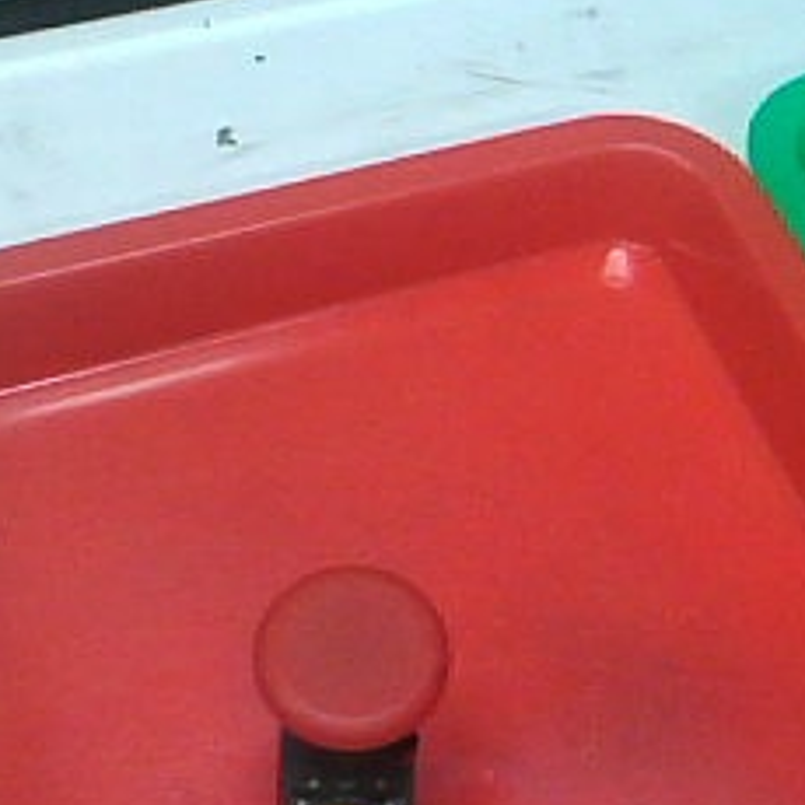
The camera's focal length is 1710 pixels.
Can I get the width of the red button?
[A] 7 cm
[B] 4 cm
[B]
